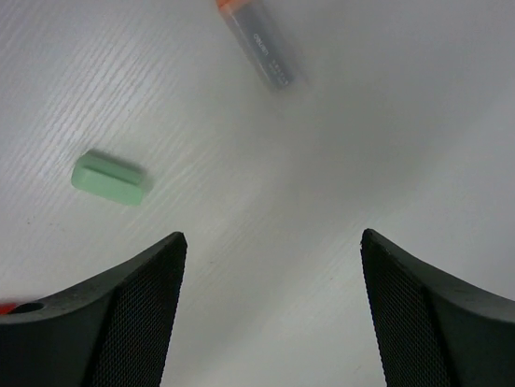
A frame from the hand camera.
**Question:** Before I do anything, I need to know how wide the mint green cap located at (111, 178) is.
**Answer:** 0.027 meters

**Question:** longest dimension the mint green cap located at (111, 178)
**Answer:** 0.049 meters

